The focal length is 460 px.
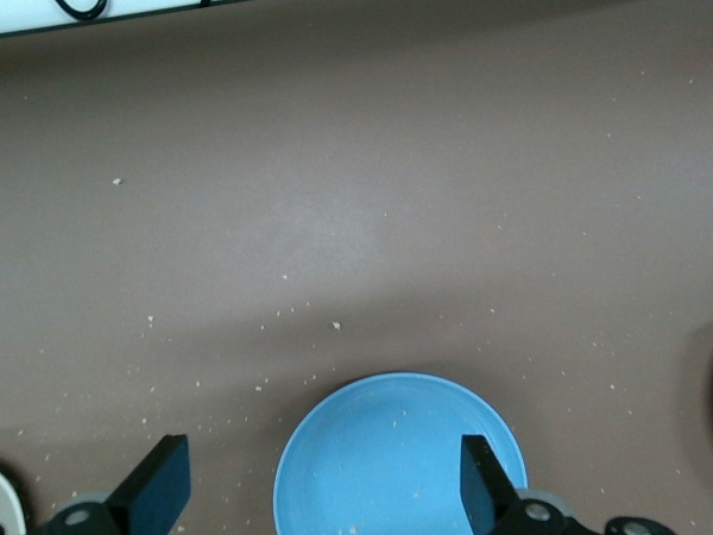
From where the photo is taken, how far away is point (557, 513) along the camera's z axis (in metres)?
0.10

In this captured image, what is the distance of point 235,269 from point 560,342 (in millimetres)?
278

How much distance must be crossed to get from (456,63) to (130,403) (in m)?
0.39

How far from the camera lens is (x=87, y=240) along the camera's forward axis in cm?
36.4

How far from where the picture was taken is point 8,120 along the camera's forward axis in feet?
1.18

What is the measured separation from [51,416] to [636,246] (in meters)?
0.50

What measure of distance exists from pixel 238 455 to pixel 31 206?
25.8cm

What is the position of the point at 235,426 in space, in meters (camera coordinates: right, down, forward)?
(-0.098, 0.129, 0.371)

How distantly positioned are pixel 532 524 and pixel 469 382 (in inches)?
11.55

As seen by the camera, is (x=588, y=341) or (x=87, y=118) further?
(x=588, y=341)

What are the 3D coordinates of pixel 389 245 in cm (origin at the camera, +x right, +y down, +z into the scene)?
(2.7, -1.8, 38.0)

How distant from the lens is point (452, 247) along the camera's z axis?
1.256 ft

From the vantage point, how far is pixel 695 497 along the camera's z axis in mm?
397

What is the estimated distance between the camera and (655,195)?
0.39m

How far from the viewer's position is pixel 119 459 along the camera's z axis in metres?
0.36

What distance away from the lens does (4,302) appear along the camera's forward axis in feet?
1.18

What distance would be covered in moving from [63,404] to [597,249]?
17.99 inches

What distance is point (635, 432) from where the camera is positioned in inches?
15.49

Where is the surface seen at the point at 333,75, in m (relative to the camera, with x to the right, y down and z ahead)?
(-0.019, -0.157, 0.377)
